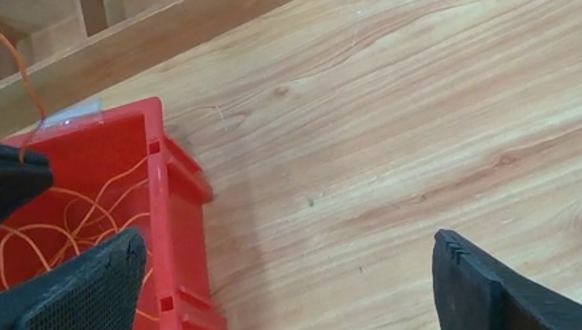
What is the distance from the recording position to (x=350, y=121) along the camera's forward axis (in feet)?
1.259

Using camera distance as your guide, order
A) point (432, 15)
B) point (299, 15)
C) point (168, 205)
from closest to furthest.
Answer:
point (168, 205), point (432, 15), point (299, 15)

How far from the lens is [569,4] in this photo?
14.75 inches

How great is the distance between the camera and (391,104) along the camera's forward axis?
0.381 metres

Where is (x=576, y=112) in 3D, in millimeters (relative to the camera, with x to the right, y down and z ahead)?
(176, -32, 344)

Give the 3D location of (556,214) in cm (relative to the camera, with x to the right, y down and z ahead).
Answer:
(15.3, 2.9, 32.3)

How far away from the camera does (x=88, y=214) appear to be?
0.397 m

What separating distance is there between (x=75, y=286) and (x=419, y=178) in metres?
0.277

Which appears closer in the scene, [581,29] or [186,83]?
[581,29]

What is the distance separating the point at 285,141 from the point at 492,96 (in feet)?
0.457

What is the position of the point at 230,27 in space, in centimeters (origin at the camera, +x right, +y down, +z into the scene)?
(-4.6, -10.5, 44.1)

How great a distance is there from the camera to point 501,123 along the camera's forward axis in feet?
1.163

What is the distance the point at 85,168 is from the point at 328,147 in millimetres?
159

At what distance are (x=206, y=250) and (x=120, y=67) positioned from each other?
0.534ft

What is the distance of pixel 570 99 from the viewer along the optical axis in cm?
34.9

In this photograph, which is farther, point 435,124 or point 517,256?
point 435,124

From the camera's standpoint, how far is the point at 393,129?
373 millimetres

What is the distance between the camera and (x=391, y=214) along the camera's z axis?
35.0 cm

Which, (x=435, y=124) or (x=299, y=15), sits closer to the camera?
(x=435, y=124)

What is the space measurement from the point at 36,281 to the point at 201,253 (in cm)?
25.2

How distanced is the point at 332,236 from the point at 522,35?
18.4cm

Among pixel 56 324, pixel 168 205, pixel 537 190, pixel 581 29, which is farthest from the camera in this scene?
pixel 581 29

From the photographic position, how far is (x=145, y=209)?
0.393 meters
